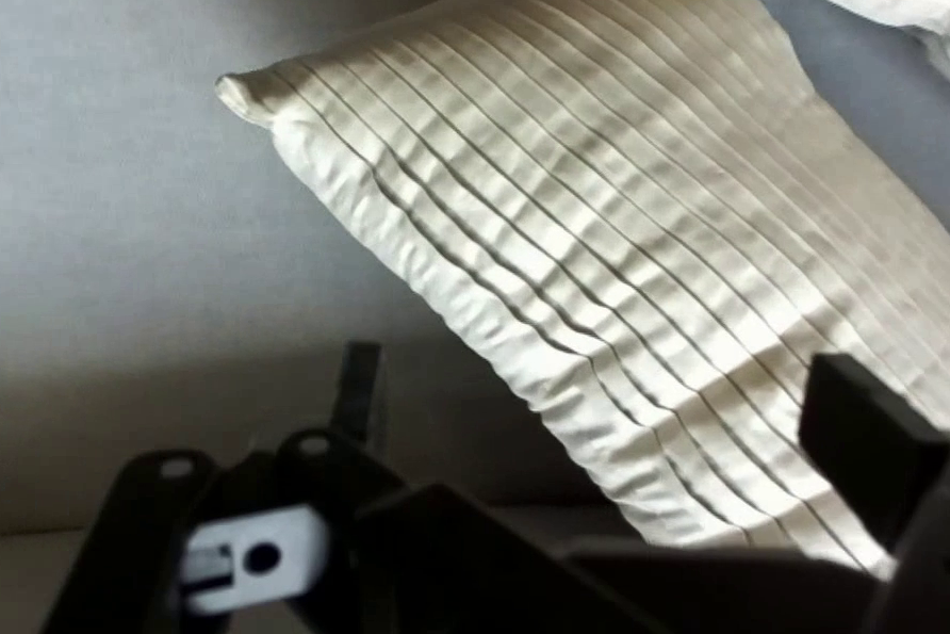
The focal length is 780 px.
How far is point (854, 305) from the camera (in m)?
0.311
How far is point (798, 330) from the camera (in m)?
0.304
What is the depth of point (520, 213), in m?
0.317
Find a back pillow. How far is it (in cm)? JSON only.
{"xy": [577, 197], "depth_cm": 31.4}
